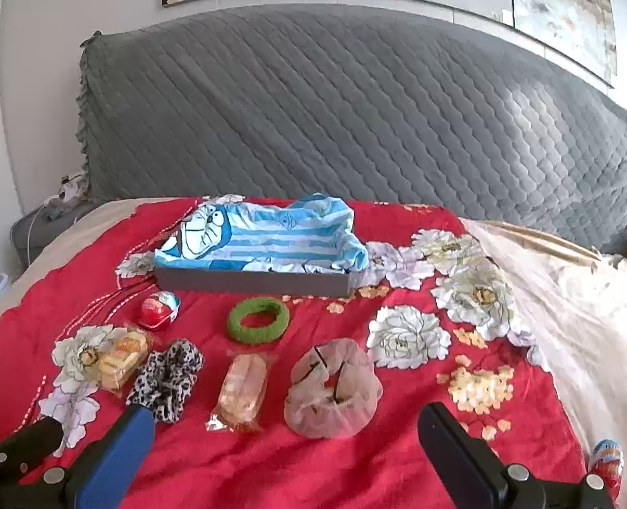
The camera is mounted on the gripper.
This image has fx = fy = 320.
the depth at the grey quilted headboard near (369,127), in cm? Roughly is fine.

79 cm

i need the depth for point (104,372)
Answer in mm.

281 mm

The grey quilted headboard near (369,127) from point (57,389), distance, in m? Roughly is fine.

0.85 m

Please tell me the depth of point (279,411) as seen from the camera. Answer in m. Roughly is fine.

0.27 m

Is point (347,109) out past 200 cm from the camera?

no

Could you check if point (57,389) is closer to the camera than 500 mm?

yes

